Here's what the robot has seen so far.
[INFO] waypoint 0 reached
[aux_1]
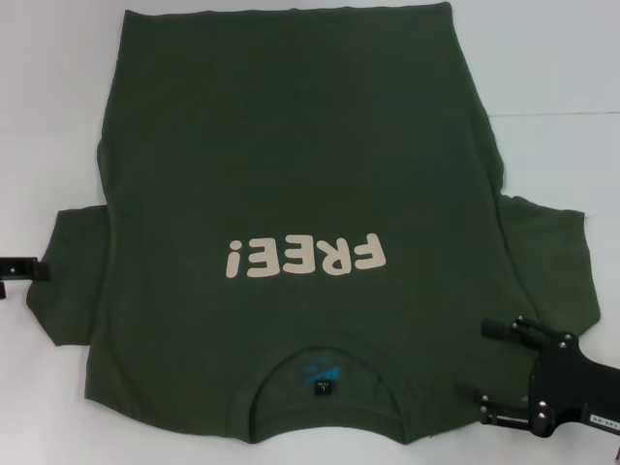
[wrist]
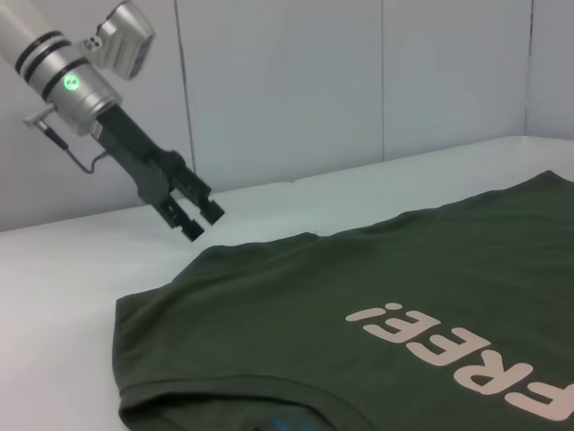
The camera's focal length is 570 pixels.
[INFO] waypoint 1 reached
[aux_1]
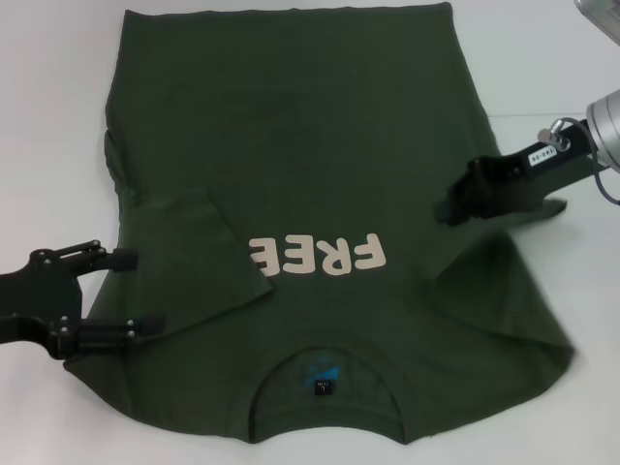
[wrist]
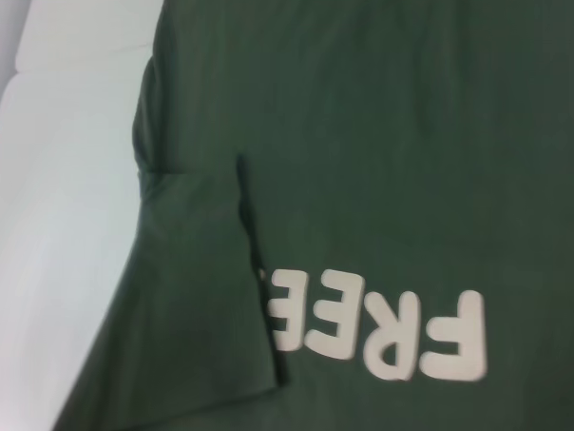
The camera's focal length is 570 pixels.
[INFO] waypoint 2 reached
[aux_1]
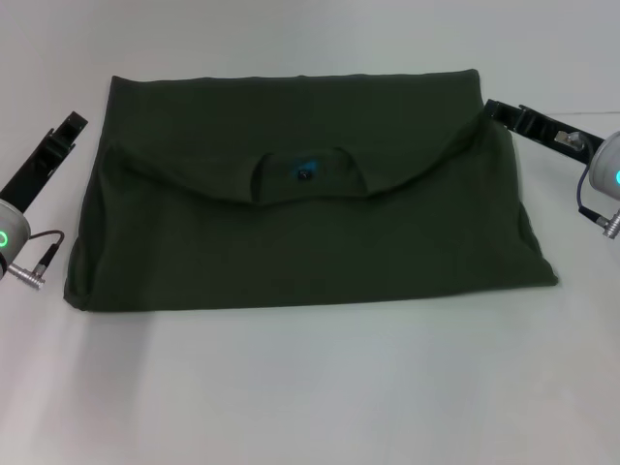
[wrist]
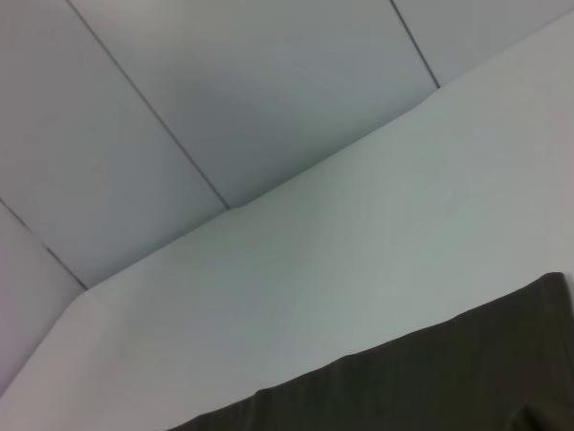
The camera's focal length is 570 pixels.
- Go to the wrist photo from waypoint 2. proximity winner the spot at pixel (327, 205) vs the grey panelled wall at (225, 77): the spot at pixel (327, 205)
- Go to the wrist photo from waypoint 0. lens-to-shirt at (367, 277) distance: 523 mm
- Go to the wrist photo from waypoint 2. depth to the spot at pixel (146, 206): 1025 mm
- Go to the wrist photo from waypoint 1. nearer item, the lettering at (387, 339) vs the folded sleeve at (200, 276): the lettering
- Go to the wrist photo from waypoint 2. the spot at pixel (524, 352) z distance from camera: 351 mm
